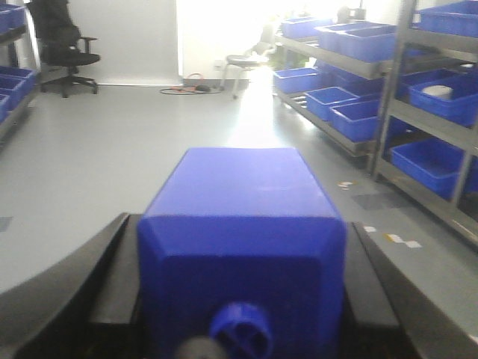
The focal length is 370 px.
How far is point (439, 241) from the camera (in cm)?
186.6
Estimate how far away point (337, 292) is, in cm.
7.5
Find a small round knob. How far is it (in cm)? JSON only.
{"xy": [241, 336], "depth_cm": 6.9}
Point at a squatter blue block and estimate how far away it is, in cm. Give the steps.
Pixel: (243, 224)
Edge pixels: (139, 253), (344, 253)
Size in the image = 344 - 139 = 205 px
Physical size ≈ 4.2 cm
Distance = focal length × physical size / size in the image = 370 × 4.2 / 205 = 7.6 cm
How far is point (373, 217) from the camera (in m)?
2.039
